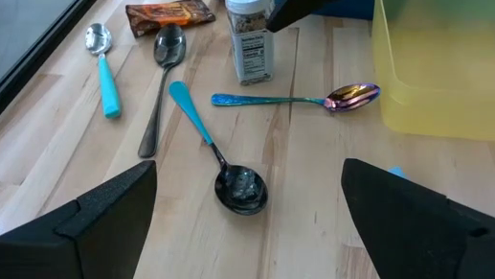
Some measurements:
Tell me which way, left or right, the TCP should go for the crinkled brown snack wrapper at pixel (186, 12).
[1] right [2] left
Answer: [2] left
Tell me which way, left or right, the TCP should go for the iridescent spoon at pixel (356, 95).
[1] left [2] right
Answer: [2] right
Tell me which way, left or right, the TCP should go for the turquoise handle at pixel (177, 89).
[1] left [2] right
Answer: [1] left
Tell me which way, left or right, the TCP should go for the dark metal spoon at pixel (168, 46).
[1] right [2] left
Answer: [2] left
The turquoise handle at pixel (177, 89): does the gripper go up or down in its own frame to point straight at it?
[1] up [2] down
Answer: [2] down
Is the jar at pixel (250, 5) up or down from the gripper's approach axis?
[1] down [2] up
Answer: [2] up
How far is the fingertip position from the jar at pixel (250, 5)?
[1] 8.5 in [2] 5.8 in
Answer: [1] 8.5 in
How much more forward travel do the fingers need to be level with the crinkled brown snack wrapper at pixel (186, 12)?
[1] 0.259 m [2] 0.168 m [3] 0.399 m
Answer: [3] 0.399 m
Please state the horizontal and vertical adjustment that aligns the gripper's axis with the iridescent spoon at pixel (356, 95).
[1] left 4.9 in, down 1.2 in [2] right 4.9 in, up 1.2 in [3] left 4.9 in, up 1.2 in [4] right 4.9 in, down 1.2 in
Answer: [4] right 4.9 in, down 1.2 in
